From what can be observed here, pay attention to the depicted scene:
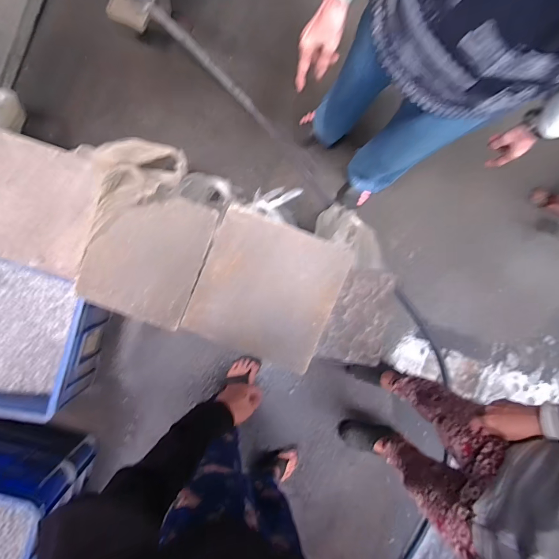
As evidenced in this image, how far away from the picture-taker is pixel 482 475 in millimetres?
638

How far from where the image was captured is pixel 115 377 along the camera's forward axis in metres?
1.22

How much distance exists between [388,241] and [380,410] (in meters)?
0.67

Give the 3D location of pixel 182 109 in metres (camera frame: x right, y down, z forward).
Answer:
(-0.365, -0.640, 1.271)

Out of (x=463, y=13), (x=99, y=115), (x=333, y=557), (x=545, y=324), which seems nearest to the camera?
(x=463, y=13)

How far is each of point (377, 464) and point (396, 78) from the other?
1373 mm

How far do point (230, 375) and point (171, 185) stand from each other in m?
0.71

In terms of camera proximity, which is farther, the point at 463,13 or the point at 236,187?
the point at 236,187

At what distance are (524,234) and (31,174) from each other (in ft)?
5.96

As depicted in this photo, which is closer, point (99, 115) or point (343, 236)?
point (343, 236)

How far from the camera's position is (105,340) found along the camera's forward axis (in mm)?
1203

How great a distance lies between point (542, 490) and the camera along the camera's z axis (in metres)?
0.53

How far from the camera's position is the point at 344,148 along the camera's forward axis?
122.2 cm

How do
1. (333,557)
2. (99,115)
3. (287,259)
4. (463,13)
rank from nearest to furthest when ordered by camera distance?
1. (463,13)
2. (287,259)
3. (99,115)
4. (333,557)

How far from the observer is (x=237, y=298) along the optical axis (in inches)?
35.65

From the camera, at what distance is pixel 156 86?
4.043ft

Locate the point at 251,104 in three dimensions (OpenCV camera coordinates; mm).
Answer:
(-104, -645, 1257)

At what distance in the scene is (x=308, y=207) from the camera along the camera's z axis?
1.31 m

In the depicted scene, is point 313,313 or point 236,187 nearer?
point 313,313

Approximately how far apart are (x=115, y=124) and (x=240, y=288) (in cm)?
83.0

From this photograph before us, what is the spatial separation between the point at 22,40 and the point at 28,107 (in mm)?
232

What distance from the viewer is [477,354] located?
144.4 centimetres

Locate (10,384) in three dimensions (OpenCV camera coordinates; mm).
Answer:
(-848, 332, 1027)
